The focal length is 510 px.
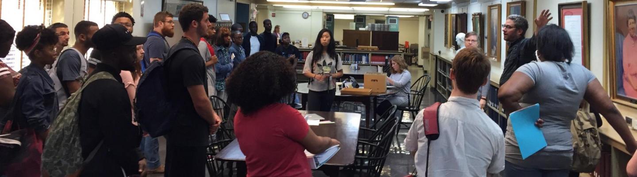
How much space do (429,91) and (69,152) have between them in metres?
11.0

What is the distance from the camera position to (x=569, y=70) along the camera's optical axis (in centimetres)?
242

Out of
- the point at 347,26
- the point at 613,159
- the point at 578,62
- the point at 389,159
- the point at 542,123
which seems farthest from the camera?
the point at 347,26

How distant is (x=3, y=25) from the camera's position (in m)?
2.67

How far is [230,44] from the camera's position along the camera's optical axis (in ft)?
21.7

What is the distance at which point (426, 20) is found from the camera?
16359mm

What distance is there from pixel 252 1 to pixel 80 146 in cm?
1111

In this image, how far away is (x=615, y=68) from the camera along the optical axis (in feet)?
13.0

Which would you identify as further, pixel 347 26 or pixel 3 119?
pixel 347 26

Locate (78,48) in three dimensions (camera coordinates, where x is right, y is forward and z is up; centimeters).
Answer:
(-174, 372, 29)

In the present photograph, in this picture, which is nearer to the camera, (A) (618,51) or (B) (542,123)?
(B) (542,123)

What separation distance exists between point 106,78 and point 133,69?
218mm

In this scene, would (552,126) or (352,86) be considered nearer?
(552,126)

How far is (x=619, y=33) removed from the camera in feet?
12.7

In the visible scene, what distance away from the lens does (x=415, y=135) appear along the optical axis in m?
2.04

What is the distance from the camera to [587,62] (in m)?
4.56

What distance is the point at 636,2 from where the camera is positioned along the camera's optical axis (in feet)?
11.8

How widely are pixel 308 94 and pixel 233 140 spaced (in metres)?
2.65

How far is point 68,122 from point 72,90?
1594 millimetres

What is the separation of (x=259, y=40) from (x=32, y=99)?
6101 millimetres

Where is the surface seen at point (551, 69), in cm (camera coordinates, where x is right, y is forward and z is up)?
(109, 240, 9)

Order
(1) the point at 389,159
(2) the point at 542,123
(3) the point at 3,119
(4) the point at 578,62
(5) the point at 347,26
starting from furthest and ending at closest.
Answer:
(5) the point at 347,26
(1) the point at 389,159
(4) the point at 578,62
(3) the point at 3,119
(2) the point at 542,123

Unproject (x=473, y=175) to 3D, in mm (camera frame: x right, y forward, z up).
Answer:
(593, 1959, -331)
